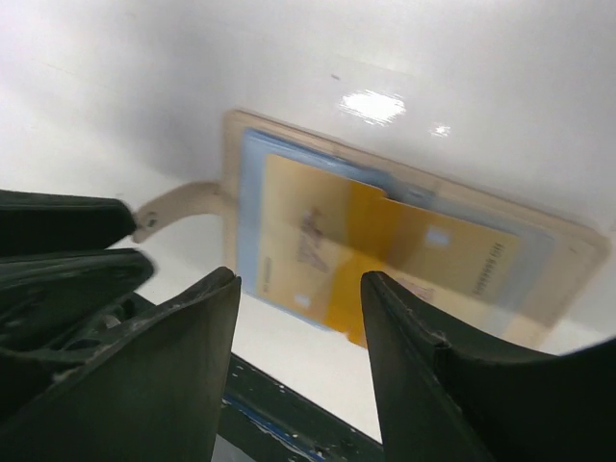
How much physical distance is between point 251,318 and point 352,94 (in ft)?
0.52

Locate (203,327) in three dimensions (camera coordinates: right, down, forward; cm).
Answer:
(-2.6, 2.5, 9.6)

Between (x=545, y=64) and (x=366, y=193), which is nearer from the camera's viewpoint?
(x=545, y=64)

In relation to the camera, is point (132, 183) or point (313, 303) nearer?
point (313, 303)

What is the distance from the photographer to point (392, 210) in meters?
0.16

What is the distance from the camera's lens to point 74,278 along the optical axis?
128 mm

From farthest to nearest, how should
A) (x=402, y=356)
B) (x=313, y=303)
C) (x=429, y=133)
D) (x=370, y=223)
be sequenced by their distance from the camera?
1. (x=313, y=303)
2. (x=370, y=223)
3. (x=429, y=133)
4. (x=402, y=356)

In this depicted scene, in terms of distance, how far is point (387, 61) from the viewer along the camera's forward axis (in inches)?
5.26

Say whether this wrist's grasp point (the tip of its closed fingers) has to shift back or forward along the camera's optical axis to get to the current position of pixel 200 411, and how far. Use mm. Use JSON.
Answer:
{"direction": "back", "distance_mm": 55}

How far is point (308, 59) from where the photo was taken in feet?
0.48

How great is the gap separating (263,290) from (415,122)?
13.0cm

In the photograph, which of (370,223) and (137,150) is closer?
(370,223)

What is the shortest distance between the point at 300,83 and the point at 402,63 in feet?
0.14

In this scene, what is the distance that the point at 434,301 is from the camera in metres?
0.17

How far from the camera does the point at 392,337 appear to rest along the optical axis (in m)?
0.10

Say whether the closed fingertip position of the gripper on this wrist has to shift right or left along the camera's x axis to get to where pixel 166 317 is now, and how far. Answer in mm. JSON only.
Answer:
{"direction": "left", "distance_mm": 31}

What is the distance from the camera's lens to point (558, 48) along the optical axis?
4.30 inches

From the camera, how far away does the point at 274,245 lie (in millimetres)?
198

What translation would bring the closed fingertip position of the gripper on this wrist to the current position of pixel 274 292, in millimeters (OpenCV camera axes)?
(-15, 18, 68)

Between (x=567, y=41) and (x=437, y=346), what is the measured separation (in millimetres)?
98

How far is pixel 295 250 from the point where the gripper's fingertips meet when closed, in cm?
4.4

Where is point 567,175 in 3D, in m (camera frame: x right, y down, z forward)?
(0.086, -0.017, 0.123)

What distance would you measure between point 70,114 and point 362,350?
0.23 meters

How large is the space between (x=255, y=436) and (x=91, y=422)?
308mm

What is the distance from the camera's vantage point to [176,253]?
9.90 inches

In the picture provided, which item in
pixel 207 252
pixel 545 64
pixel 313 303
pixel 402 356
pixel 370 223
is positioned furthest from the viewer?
pixel 207 252

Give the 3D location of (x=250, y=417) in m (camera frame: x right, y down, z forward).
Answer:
(-0.045, 0.156, 0.309)
